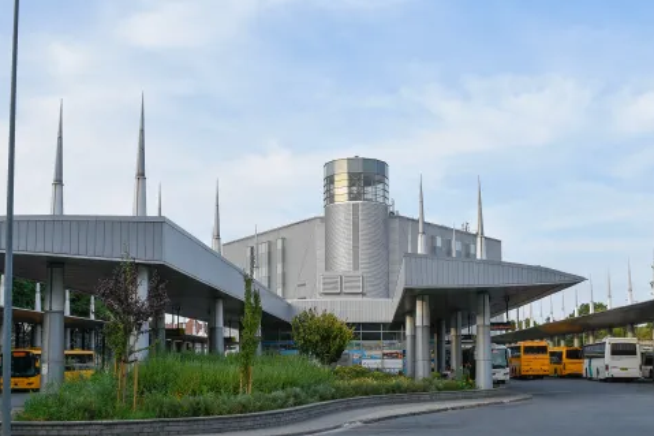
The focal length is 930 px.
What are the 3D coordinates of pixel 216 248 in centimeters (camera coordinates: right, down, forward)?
(-847, 231, 7121)

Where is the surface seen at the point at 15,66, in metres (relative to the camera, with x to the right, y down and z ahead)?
(-7.04, -3.42, 21.09)

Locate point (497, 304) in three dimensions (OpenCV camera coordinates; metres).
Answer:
(10.29, 5.19, 55.88)

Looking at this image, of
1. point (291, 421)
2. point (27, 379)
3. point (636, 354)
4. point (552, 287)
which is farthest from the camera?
point (636, 354)

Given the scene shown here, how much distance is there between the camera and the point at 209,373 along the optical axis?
24.9 meters

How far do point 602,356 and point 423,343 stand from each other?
26959 millimetres

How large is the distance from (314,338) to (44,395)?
2530 cm

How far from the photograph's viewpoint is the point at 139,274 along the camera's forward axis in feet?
93.3

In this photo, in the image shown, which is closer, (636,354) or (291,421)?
(291,421)

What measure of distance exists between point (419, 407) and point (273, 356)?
20.8 feet

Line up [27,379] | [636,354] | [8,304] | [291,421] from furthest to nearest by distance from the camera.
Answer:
[636,354]
[27,379]
[291,421]
[8,304]

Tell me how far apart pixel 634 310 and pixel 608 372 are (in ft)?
15.2

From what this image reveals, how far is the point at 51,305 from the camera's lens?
95.1 ft

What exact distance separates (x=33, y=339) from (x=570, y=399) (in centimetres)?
4463

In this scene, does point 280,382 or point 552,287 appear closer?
point 280,382

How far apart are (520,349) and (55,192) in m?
52.4

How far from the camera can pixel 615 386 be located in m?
55.4

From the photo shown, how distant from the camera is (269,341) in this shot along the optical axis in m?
79.3

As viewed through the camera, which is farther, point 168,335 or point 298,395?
point 168,335

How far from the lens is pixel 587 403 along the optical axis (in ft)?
115

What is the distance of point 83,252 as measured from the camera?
88.5ft

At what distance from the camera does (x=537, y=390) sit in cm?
5081

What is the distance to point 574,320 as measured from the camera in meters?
79.6
